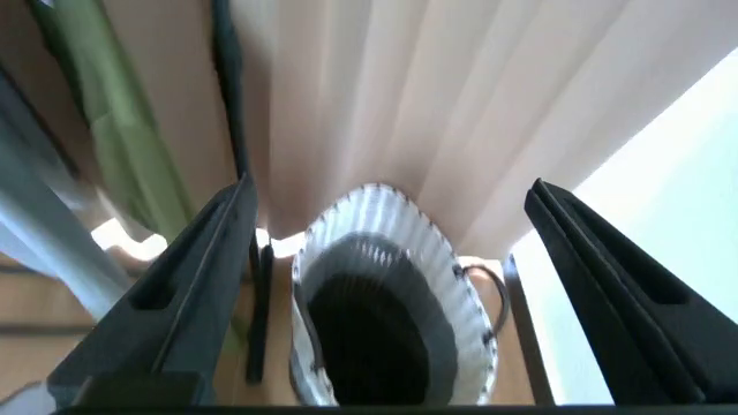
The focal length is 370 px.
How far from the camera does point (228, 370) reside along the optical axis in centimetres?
92.0

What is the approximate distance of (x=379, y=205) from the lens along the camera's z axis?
82.1 cm

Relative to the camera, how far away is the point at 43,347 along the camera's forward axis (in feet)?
2.686

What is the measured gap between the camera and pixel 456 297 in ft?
2.389

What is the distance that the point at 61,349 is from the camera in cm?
82.4
